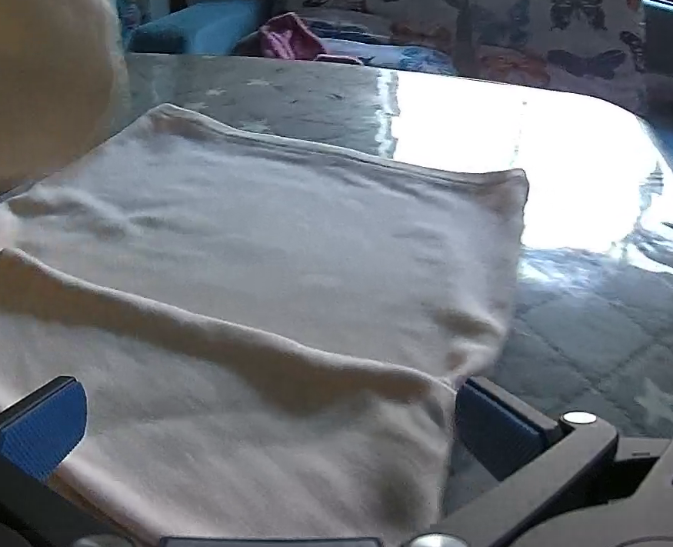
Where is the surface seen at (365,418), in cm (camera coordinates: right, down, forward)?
(1.0, 4.8, 18.3)

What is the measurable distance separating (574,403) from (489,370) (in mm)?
38

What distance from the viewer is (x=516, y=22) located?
1.547 meters

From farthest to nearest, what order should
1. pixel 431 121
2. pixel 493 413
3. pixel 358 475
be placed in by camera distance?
1. pixel 431 121
2. pixel 358 475
3. pixel 493 413

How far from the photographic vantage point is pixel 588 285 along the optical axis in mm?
276

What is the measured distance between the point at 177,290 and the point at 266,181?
0.119 metres

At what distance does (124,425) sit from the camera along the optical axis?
186 millimetres

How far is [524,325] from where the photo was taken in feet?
0.814

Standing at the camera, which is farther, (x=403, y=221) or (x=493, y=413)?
(x=403, y=221)

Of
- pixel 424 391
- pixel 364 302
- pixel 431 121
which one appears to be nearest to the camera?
pixel 424 391

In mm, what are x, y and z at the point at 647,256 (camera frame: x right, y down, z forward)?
(185, -8, 301)

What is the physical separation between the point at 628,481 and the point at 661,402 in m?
0.159

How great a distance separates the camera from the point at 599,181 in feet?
1.254

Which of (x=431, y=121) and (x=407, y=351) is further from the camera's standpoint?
(x=431, y=121)

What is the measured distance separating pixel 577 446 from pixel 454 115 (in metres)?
0.426

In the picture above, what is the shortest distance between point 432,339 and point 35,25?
0.622 feet

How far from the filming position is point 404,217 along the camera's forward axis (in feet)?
1.054

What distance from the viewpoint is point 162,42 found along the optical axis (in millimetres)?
1225

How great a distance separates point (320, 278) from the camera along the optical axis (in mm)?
269

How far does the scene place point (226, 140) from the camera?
0.399 metres

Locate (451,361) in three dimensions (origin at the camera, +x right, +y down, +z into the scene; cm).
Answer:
(4.5, 3.4, 21.9)

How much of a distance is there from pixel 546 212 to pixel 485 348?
0.150m

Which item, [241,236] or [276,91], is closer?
[241,236]
